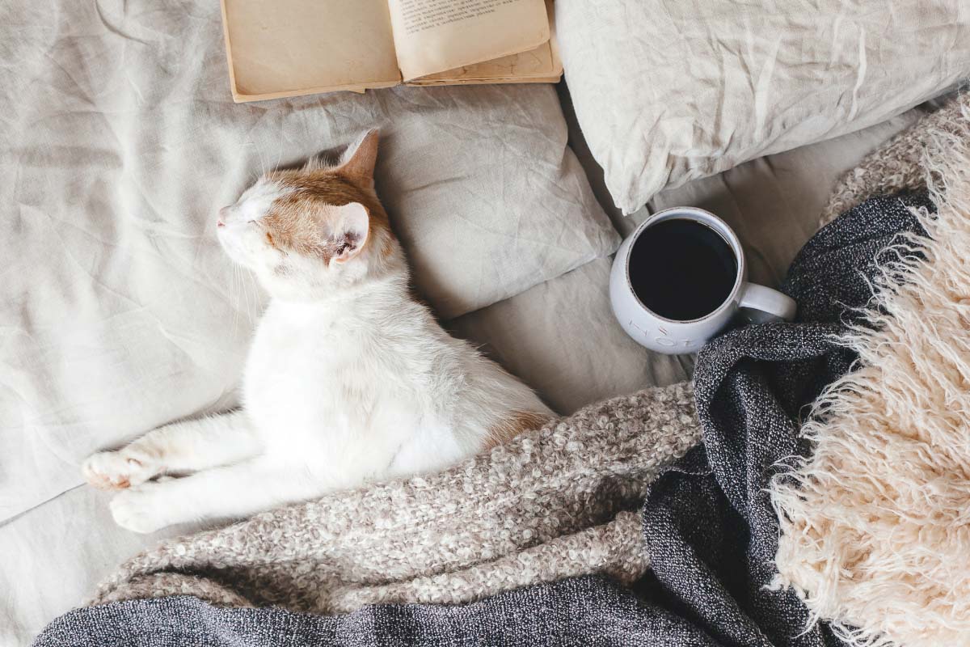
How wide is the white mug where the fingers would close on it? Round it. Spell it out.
Twelve centimetres

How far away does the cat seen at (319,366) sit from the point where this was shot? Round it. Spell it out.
Fifty-three centimetres

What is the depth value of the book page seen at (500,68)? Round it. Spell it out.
Fifty-five centimetres

